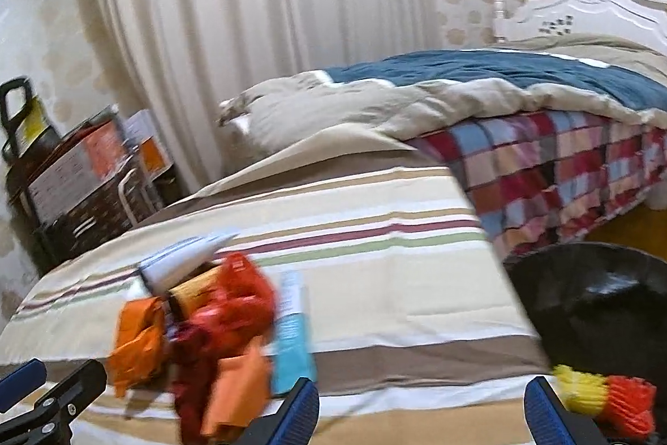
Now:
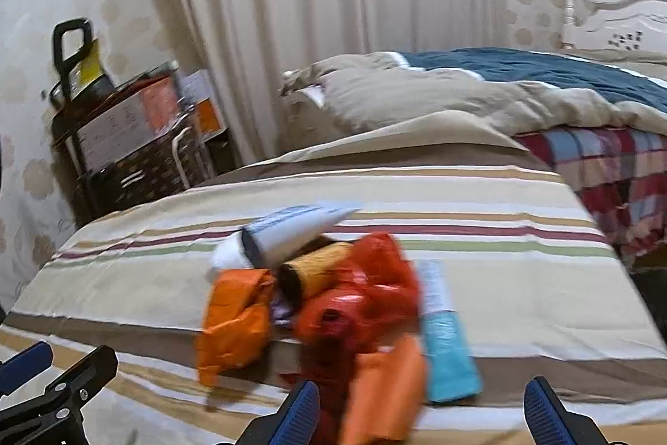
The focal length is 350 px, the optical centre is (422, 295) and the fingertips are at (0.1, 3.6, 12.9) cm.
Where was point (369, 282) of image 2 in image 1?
[228, 297]
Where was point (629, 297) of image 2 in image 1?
[491, 277]
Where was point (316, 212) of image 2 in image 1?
[199, 242]
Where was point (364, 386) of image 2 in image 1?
[223, 384]
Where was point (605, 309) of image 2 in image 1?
[461, 292]
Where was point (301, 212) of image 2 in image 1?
[186, 244]
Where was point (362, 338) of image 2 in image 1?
[223, 345]
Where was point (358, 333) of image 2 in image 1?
[214, 341]
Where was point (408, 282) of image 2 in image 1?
[261, 292]
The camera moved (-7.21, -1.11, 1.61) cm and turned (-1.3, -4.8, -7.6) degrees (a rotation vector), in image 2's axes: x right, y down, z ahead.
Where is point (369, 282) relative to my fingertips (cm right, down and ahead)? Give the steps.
In image 1: (228, 297)
Lens distortion: too large to triangulate
Estimated depth: about 18.0 cm
Right of the camera = (x - centre x) * depth / focal length = (369 - 422) * 18.0 / 350 = -2.7 cm
Down from the camera = (y - centre y) * depth / focal length = (282 - 295) * 18.0 / 350 = -0.7 cm
From the fingertips = (right, down, depth) - fingertips = (-2.7, -0.7, 18.0) - (0.1, 3.6, 12.9) = (-2.8, -4.3, 5.1) cm
Would closing now pinch that exact spot? no
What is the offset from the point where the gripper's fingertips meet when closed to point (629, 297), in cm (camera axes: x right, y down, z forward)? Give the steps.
In image 1: (491, 277)
Lens distortion: too large to triangulate
Estimated depth: about 20.0 cm
Right of the camera: about 13.5 cm
Down from the camera: about 0.2 cm
From the fingertips = (right, down, depth) - fingertips = (13.5, 0.2, 20.0) - (0.1, 3.6, 12.9) = (13.4, -3.4, 7.1) cm
Would closing now pinch that exact spot? no
